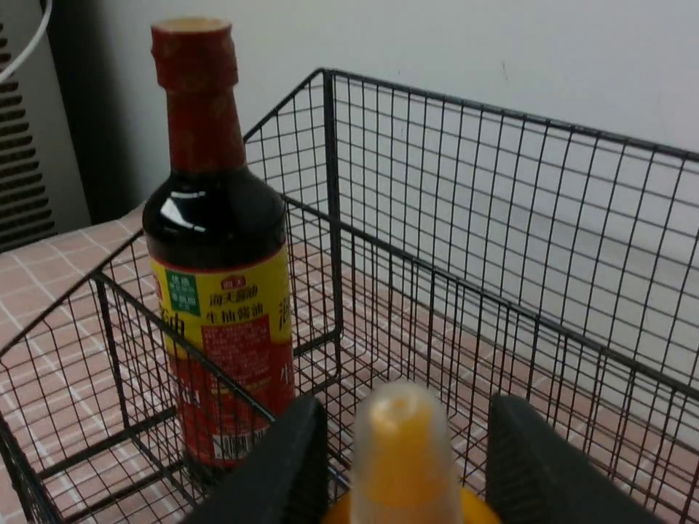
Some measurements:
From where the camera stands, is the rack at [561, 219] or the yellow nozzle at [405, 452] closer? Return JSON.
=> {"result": "yellow nozzle"}
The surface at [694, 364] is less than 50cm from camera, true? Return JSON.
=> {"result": true}
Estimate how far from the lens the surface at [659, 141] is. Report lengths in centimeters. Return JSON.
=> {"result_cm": 40}
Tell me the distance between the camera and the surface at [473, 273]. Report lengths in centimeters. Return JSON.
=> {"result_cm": 58}
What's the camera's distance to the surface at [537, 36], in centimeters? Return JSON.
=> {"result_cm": 45}
